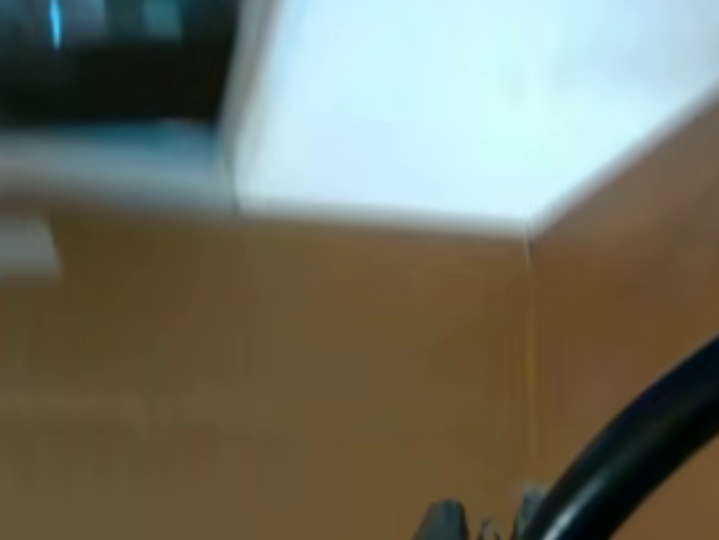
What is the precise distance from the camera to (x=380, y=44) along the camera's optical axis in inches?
26.65

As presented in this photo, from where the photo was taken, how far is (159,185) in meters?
0.986

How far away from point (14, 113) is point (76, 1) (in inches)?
10.00

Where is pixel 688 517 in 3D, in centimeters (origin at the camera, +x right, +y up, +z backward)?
(27.2, -20.4, -68.9)

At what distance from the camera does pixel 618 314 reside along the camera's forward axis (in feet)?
2.702

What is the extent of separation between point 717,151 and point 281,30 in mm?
362

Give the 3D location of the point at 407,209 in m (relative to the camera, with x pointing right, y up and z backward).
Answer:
(0.060, 0.071, -1.020)

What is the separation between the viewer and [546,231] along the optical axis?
99.8 centimetres

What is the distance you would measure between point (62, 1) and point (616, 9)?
1.449 ft

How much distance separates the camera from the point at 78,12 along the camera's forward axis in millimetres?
746

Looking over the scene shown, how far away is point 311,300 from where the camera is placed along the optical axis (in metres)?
0.982

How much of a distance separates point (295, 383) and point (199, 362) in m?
0.103

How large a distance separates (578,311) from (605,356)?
0.078 m

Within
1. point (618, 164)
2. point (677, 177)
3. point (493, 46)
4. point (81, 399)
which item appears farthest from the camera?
point (81, 399)

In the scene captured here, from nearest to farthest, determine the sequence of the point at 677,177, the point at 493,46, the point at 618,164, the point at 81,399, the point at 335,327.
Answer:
the point at 493,46, the point at 677,177, the point at 618,164, the point at 81,399, the point at 335,327

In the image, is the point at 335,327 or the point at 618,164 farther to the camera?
the point at 335,327

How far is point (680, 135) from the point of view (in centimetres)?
73.7

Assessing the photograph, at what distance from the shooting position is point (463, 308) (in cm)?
101.4

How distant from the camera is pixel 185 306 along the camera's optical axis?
3.134ft

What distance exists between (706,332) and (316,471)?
442mm

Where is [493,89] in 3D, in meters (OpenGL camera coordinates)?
(0.115, 0.153, -0.724)

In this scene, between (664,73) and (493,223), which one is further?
(493,223)

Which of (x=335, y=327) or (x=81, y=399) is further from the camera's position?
(x=335, y=327)
